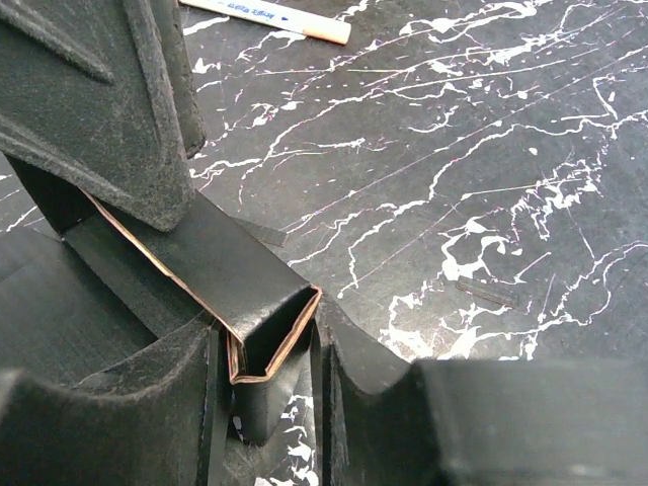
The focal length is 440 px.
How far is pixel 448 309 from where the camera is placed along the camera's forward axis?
20.7 cm

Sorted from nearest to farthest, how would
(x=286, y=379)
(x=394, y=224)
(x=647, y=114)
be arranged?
(x=286, y=379), (x=394, y=224), (x=647, y=114)

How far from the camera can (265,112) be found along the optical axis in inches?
9.97

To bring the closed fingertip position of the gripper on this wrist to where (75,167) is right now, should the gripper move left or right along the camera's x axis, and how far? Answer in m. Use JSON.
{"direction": "left", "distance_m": 0.035}

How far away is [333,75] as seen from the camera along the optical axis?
27.8cm

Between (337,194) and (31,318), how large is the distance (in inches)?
5.95

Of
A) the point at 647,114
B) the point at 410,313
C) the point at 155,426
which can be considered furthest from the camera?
the point at 647,114

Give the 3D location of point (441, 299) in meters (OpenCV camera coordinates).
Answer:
(0.055, 0.026, 0.209)

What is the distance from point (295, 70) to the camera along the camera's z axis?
0.275 metres

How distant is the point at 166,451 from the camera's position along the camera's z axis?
6.7 centimetres

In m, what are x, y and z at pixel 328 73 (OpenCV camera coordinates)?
(0.002, -0.107, 0.278)

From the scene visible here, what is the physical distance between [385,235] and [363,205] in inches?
0.80

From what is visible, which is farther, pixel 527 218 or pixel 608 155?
pixel 608 155

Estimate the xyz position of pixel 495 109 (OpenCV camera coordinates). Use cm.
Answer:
(10.7, -8.3, 28.2)

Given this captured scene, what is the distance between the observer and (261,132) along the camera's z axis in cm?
24.6

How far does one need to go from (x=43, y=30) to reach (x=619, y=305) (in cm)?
25.3

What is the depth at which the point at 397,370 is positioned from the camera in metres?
0.078

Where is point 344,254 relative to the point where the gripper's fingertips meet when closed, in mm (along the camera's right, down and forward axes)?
(27, -13, 65)

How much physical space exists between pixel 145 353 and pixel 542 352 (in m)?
0.179

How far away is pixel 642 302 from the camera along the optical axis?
22.5 centimetres

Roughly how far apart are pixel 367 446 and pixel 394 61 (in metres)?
0.281

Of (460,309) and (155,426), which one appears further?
(460,309)

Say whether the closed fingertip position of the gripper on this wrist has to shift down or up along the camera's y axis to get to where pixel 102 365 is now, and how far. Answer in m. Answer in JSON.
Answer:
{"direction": "down", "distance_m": 0.029}

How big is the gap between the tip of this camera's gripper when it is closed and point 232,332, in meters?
0.045

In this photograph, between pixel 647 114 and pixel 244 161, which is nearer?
pixel 244 161

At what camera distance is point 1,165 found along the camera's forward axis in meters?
0.210

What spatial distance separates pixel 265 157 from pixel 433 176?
0.305ft
